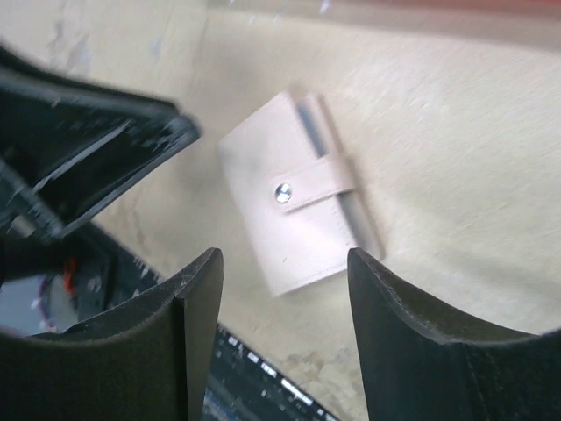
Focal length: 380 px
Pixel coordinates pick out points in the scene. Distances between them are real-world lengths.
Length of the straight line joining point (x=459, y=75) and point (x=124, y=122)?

15.8 centimetres.

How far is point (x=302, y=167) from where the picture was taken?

21.3 centimetres.

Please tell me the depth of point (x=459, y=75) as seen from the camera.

17.7 centimetres.

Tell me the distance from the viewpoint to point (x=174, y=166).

30.4 centimetres.

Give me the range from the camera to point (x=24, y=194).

15.8 centimetres.

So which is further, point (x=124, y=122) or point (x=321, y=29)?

Point (x=321, y=29).

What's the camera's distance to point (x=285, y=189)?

22.0 centimetres.

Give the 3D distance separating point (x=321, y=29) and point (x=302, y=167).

8.0 centimetres.

